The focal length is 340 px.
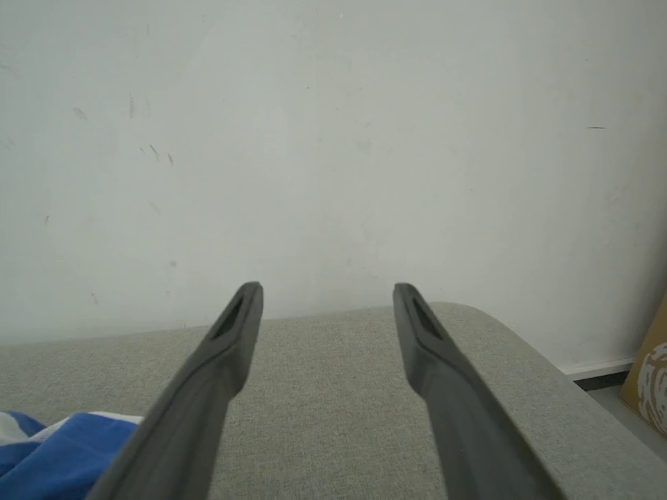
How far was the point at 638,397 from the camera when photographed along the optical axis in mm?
694

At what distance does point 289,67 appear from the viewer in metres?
0.425

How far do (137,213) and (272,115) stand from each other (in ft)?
0.754

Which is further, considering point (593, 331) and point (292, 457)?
point (593, 331)

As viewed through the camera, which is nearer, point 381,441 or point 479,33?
point 381,441

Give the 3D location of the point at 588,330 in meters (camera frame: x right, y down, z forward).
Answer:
(0.541, 0.172, 0.716)

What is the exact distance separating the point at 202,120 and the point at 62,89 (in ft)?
0.532

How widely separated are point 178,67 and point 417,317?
446 mm

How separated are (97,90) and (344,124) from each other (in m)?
0.307

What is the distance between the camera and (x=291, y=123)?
0.452 meters

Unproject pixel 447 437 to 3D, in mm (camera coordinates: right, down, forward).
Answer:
(23, 37, 67)

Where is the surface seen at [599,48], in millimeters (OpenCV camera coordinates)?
(383, -291, 475)

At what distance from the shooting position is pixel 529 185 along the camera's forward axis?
550 mm

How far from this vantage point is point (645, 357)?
67.4cm

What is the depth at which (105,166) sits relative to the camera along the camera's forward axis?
43.3 cm

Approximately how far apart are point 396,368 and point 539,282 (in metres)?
0.439

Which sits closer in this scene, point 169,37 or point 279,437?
point 279,437

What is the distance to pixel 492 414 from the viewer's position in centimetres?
6.2

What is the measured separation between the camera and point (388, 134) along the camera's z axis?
1.581 ft

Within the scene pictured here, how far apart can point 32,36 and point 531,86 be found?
640mm

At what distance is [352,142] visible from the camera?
477mm

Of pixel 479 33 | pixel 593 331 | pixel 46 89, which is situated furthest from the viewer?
pixel 593 331

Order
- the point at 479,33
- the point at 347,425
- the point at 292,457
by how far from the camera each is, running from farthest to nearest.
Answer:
the point at 479,33 > the point at 347,425 > the point at 292,457
